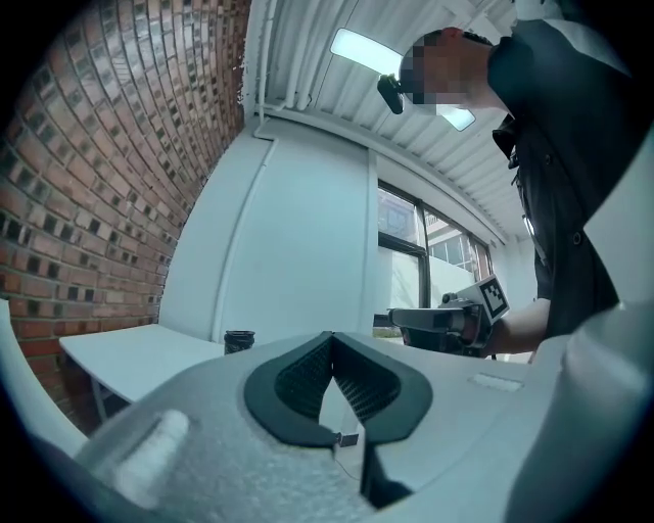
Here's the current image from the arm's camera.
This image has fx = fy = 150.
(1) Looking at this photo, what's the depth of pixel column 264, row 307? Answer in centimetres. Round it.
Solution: It's about 83 centimetres away.
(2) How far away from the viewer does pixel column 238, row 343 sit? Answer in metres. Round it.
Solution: Pixel column 238, row 343 sits about 0.36 metres away.
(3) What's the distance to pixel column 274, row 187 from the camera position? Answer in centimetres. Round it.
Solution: I'd say 103 centimetres.
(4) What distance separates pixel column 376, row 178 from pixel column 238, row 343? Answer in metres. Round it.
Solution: About 1.61 metres.
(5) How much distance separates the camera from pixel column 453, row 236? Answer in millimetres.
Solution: It's roughly 2197 millimetres from the lens.
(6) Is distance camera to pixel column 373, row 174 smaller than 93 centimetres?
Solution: No.
